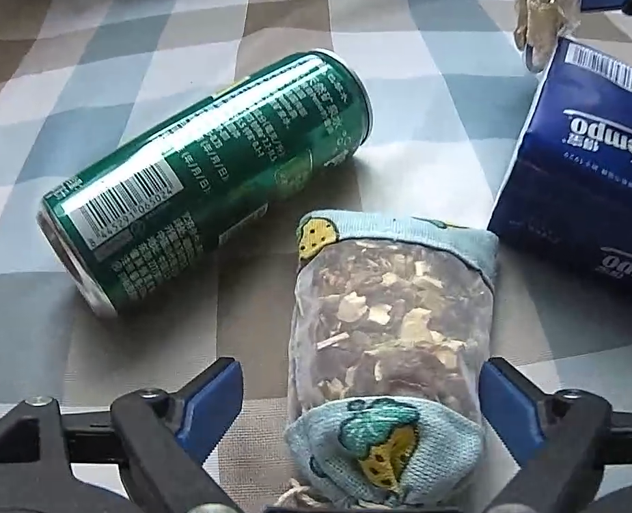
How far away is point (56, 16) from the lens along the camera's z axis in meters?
0.373

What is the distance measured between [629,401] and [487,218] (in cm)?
10.1

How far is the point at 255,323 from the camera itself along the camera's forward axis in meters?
0.191

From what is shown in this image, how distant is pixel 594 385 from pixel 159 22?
1.228 feet

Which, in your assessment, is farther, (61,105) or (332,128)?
(61,105)

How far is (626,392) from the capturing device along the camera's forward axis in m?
0.164

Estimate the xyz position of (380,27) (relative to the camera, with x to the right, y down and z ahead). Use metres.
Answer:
(0.042, -0.160, 0.329)

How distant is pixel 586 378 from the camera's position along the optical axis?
6.67 inches

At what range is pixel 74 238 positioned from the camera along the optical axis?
15.8cm

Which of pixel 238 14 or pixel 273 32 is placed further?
pixel 238 14

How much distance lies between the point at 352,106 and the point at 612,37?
27.9cm

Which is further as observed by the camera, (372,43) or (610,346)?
(372,43)

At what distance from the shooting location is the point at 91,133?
0.269 m

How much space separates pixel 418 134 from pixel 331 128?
68 millimetres

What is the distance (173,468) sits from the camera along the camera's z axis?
7.3 cm

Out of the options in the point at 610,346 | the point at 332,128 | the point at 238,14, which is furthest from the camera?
the point at 238,14

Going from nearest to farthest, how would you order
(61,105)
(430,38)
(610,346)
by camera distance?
(610,346)
(61,105)
(430,38)

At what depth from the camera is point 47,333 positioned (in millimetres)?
191

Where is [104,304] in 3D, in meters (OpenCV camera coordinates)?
(-0.076, 0.017, 0.171)

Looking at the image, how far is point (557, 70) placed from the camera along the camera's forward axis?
0.191 m

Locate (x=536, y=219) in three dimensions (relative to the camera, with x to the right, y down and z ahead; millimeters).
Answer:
(87, -15, 189)

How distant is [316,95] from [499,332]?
11.9 centimetres
